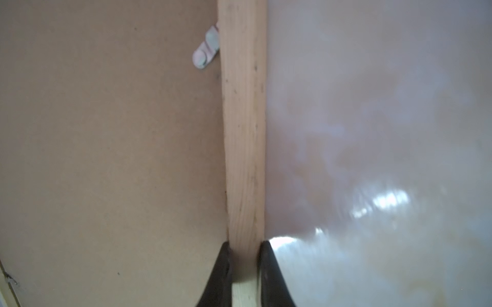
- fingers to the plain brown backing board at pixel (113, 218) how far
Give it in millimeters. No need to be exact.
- 106 mm
